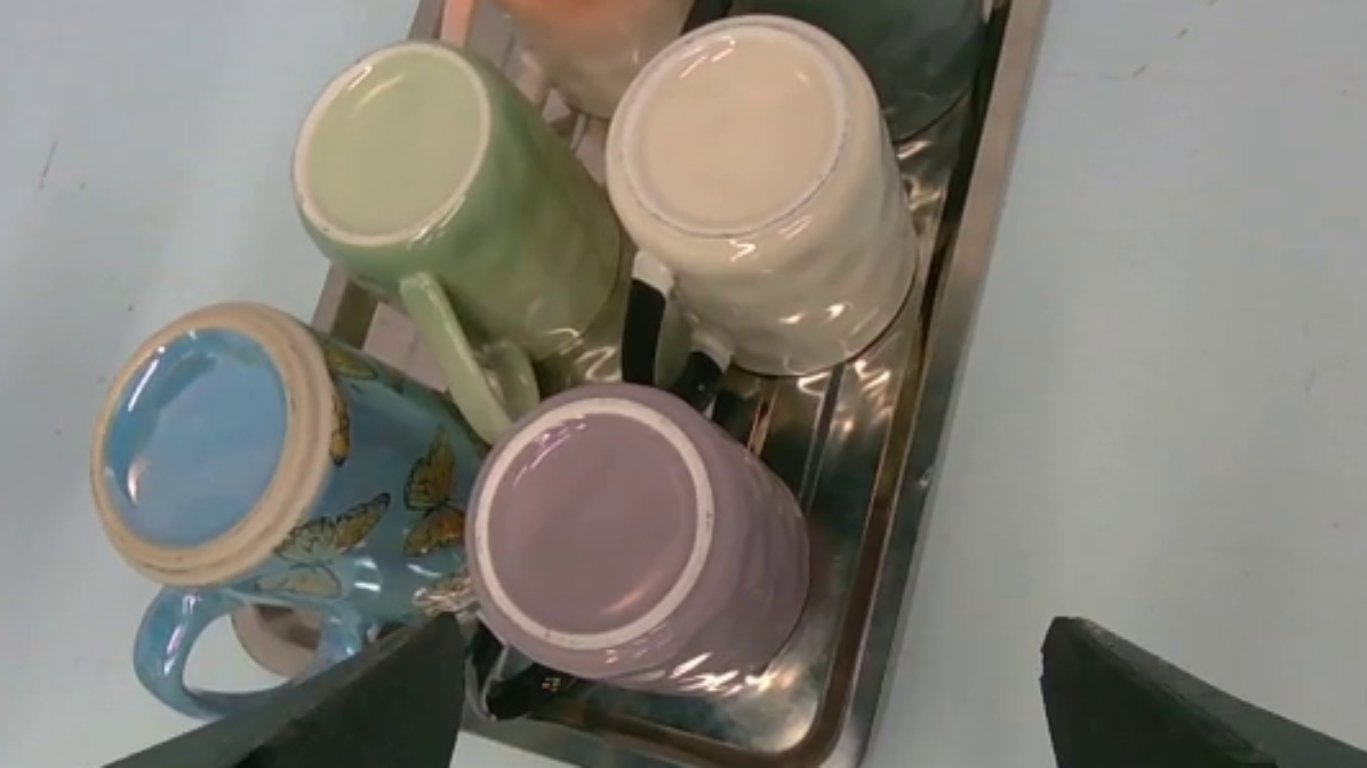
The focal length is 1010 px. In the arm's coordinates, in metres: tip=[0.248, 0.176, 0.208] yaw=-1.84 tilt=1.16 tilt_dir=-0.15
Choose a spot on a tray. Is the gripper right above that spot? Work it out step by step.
Tray: at (854, 432)
Spot straight below the gripper: (917, 716)
Offset right in the image: about -0.017 m
Offset up in the image: about 0.096 m
Image right, in the arm's axes = (cos(yaw), sin(yaw)) = (cos(-1.84), sin(-1.84)) = (-0.266, -0.964)
Image up, in the arm's axes = (-sin(yaw), cos(yaw)) = (0.964, -0.266)
Move = offset right * image right + offset up * image up = -0.017 * (-0.266, -0.964) + 0.096 * (0.964, -0.266) = (0.097, -0.009) m
Goal = tip + move = (0.248, 0.176) + (0.097, -0.009) = (0.345, 0.167) m
Length of the move = sqrt(0.097^2 + (-0.009)^2) = 0.097 m
Lined up (within 0.02 m)? 0.097 >= 0.02, so no
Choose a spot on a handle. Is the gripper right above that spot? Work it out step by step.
Handle: at (173, 620)
Spot straight below the gripper: (917, 716)
Offset right in the image: about -0.203 m
Offset up in the image: about 0.026 m
Image right, in the arm's axes = (cos(yaw), sin(yaw)) = (cos(-1.84), sin(-1.84)) = (-0.266, -0.964)
Image up, in the arm's axes = (-sin(yaw), cos(yaw)) = (0.964, -0.266)
Move = offset right * image right + offset up * image up = -0.203 * (-0.266, -0.964) + 0.026 * (0.964, -0.266) = (0.079, 0.189) m
Goal = tip + move = (0.248, 0.176) + (0.079, 0.189) = (0.327, 0.365) m
Length of the move = sqrt(0.079^2 + 0.189^2) = 0.205 m
Lined up (within 0.02 m)? 0.205 >= 0.02, so no
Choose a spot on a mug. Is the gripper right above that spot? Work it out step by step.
Mug: at (271, 466)
Spot straight below the gripper: (917, 716)
Offset right in the image: about -0.155 m
Offset up in the image: about 0.063 m
Image right, in the arm's axes = (cos(yaw), sin(yaw)) = (cos(-1.84), sin(-1.84)) = (-0.266, -0.964)
Image up, in the arm's axes = (-sin(yaw), cos(yaw)) = (0.964, -0.266)
Move = offset right * image right + offset up * image up = -0.155 * (-0.266, -0.964) + 0.063 * (0.964, -0.266) = (0.102, 0.133) m
Goal = tip + move = (0.248, 0.176) + (0.102, 0.133) = (0.350, 0.309) m
Length of the move = sqrt(0.102^2 + 0.133^2) = 0.168 m
Lined up (within 0.02 m)? 0.168 >= 0.02, so no
